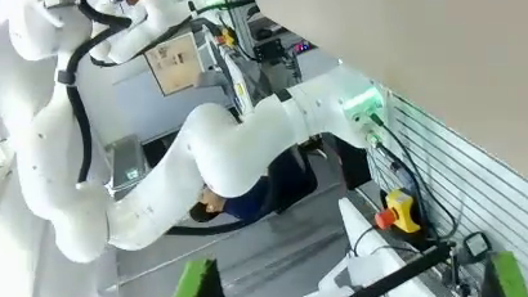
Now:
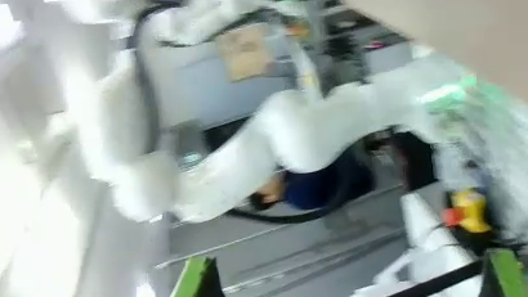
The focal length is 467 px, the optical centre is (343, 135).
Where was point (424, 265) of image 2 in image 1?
[361, 269]
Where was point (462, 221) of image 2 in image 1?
[396, 222]
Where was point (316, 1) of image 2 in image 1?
[239, 9]
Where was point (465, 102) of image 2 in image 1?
[386, 105]
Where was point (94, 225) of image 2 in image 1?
[42, 252]
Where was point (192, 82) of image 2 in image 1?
[127, 98]
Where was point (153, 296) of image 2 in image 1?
out of view
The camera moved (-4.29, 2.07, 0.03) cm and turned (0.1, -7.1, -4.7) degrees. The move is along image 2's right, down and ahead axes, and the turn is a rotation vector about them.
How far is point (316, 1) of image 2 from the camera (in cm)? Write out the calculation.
In image 1: (239, 9)
Lens distortion: too large to triangulate
Depth ≈ 230.3 cm
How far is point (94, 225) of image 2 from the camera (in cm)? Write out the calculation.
In image 1: (42, 252)
Lens distortion: too large to triangulate
Depth ≈ 313.0 cm
